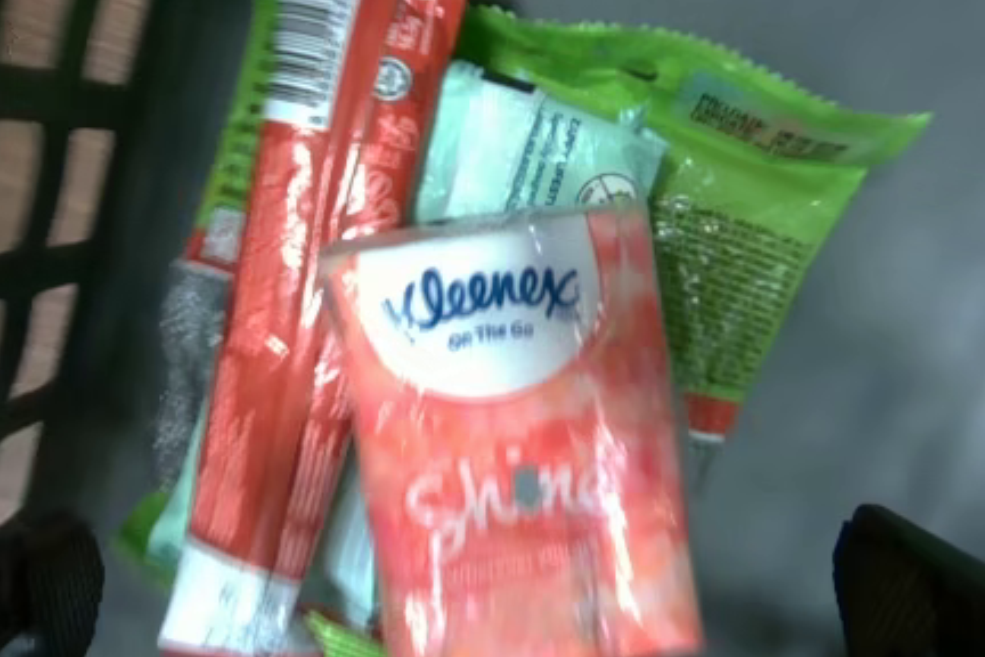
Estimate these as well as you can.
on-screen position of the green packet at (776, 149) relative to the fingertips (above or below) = Above.
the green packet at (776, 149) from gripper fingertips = 4.4 inches.
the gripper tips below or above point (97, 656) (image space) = Above.
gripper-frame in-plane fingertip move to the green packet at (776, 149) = 2.6 inches right / 1.1 inches up.
